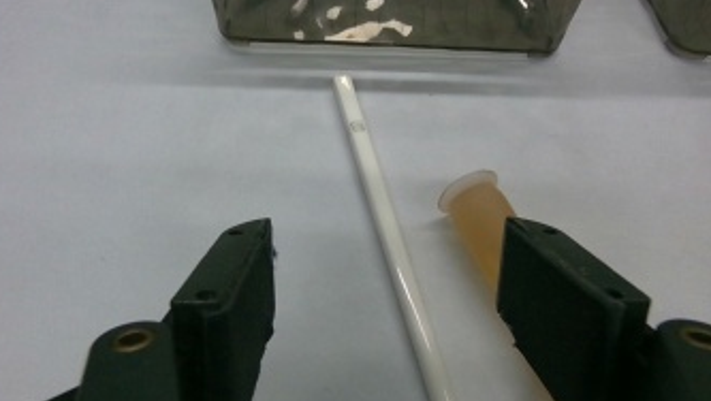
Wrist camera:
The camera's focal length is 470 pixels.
Measure how much further back the point at (596, 50) is relative to the orange plastic spoon at (477, 218). (Unit: cm) Answer: About 7.0 cm.
What depth would a depth sensor at the camera report for the thin white stick at (391, 244), in cm? Answer: 14.9 cm from the camera.
Work out how far the point at (415, 54) is from the camera's viewpoint. (Unit: cm) Answer: Somewhere near 20.8 cm.
